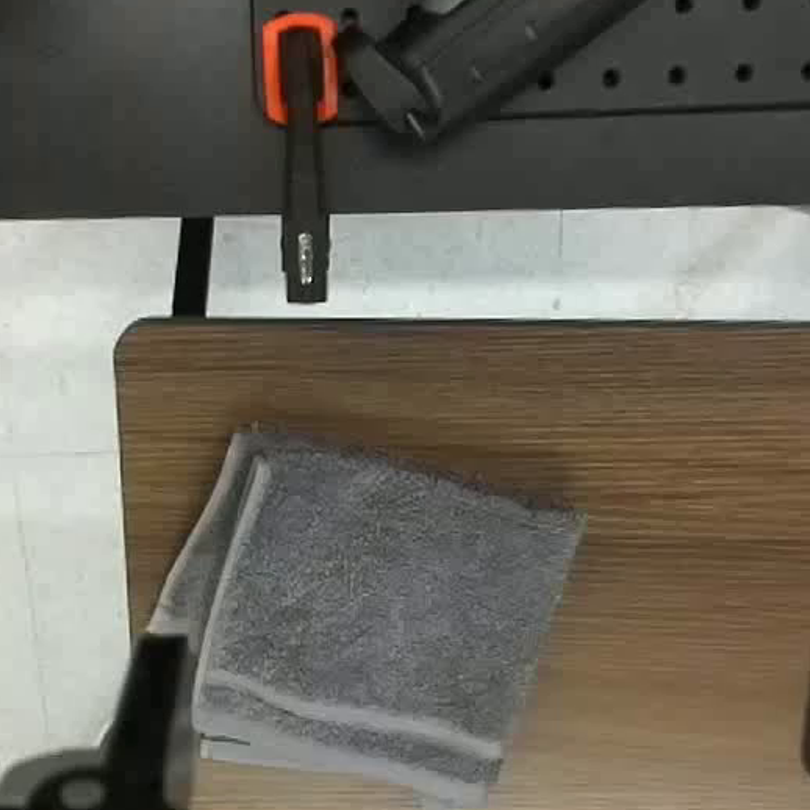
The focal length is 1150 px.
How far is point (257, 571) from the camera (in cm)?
55.9
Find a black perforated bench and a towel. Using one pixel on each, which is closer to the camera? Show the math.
Black perforated bench: pixel (94, 125), depth ≈ 48.2 cm
Towel: pixel (393, 594), depth ≈ 55.1 cm
Depths: 48.2 < 55.1
Closer: black perforated bench
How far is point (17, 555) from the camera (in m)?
1.395
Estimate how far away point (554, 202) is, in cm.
48.9
